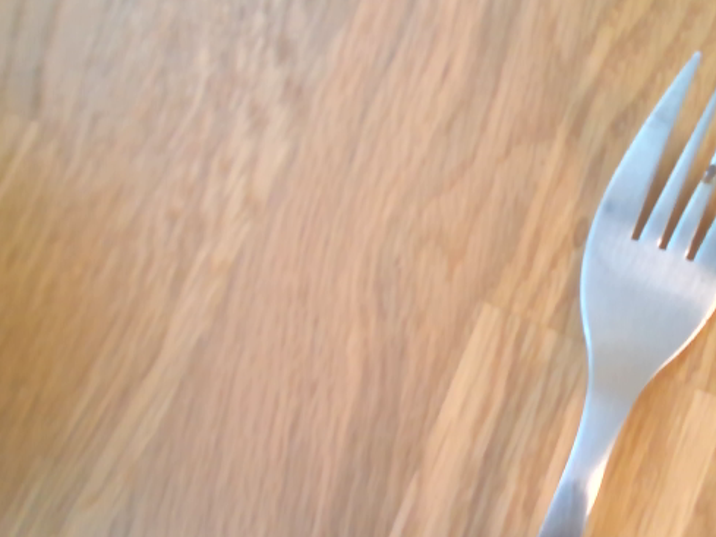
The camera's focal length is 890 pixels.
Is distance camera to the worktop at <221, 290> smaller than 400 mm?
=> Yes.
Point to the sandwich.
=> Not visible.
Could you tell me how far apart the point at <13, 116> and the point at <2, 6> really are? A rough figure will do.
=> 26 mm.
